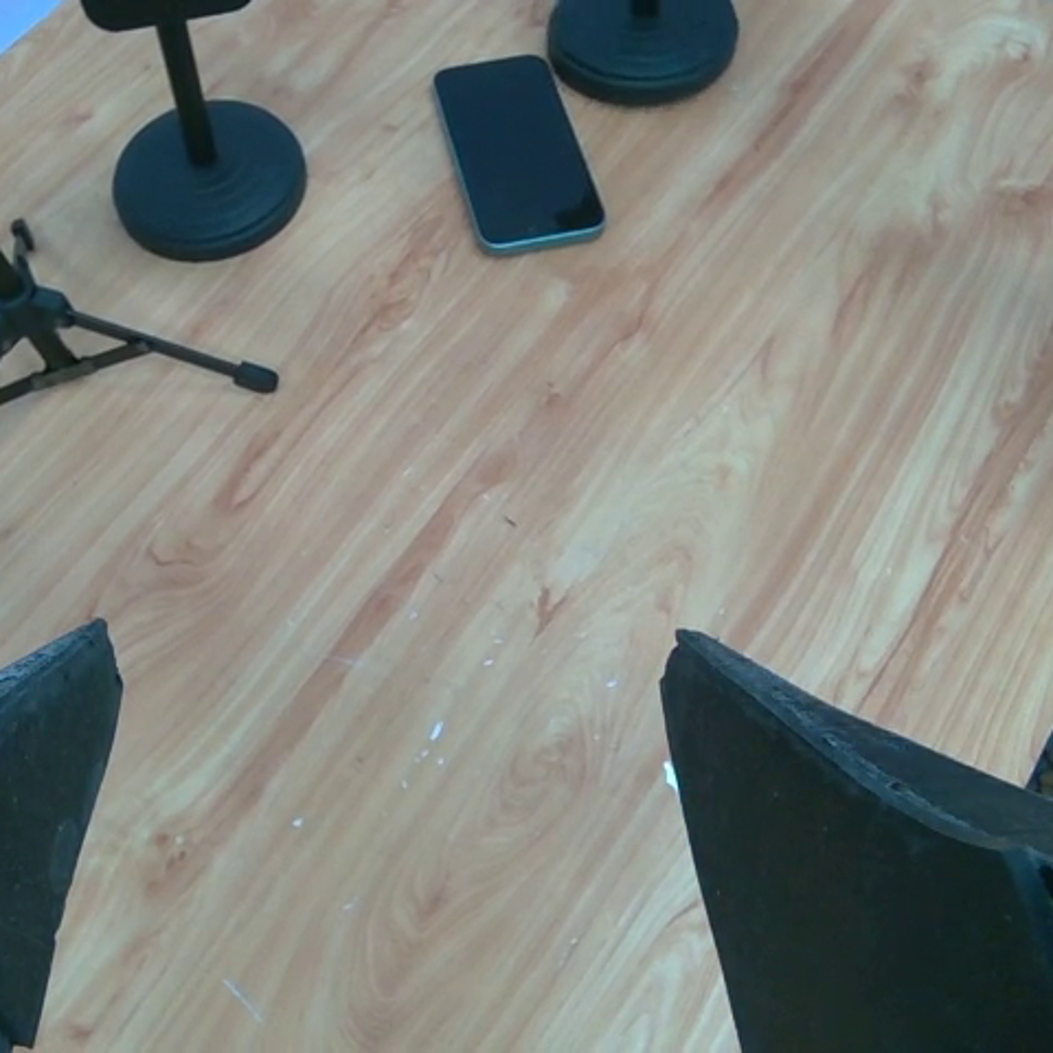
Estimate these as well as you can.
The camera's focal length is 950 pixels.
Before I do anything, I need to know how wide the phone located at (527, 185) is. Give it in cm. 7.1 cm
how far away is the tripod located at (16, 312) from the phone located at (527, 185)
Give it in cm. 28.0 cm
At what distance from the camera does the tripod located at (16, 312) appear? Give it in cm. 43.4 cm
Tell me the distance from the viewpoint to the phone located at (527, 185). Give it in cm. 52.7 cm
